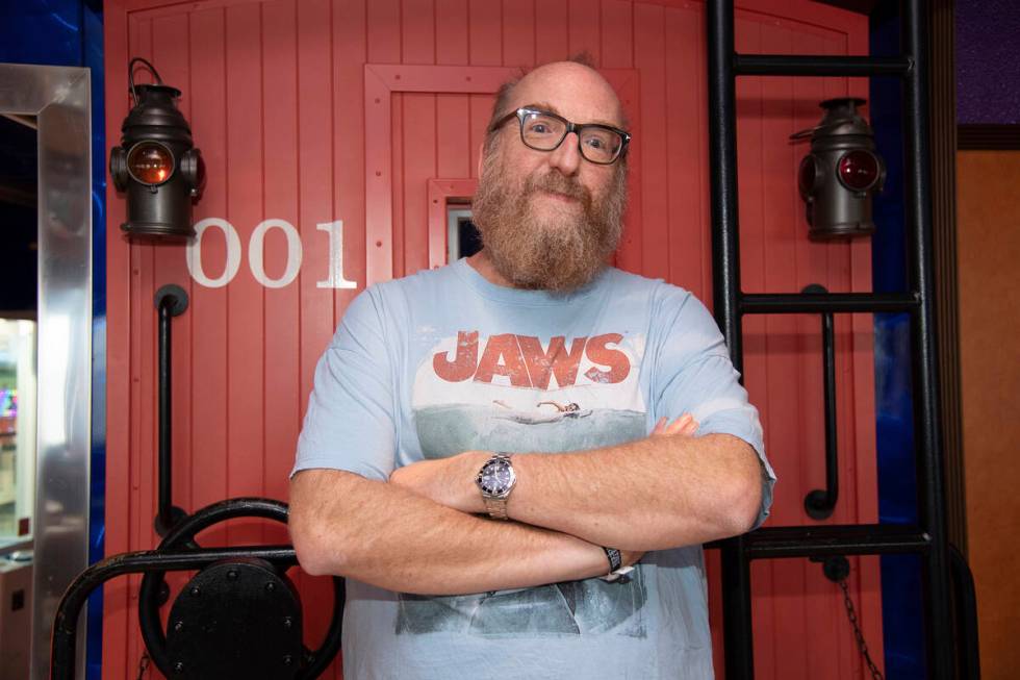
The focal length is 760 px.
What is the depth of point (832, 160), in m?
2.104
